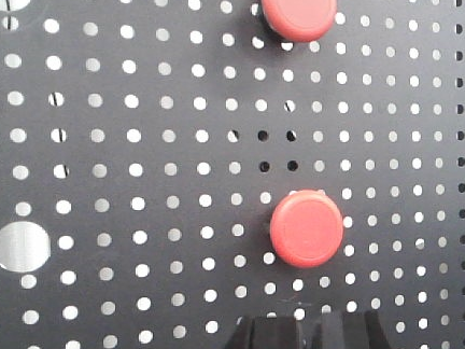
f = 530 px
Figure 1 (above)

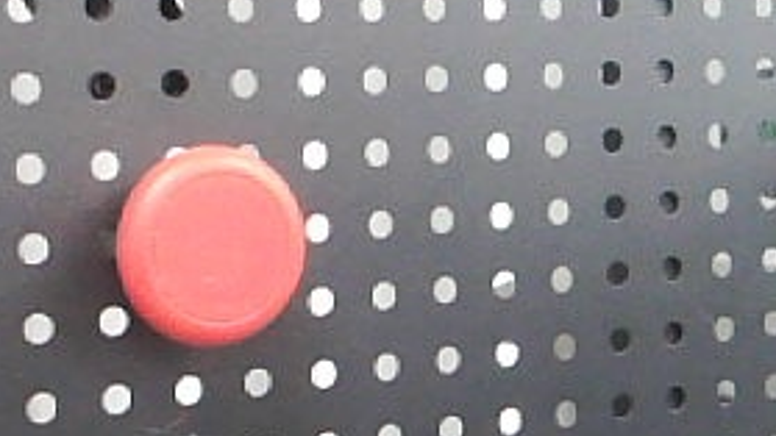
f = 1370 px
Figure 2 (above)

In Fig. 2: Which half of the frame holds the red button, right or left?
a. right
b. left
b.
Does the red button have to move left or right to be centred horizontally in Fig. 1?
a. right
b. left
b.
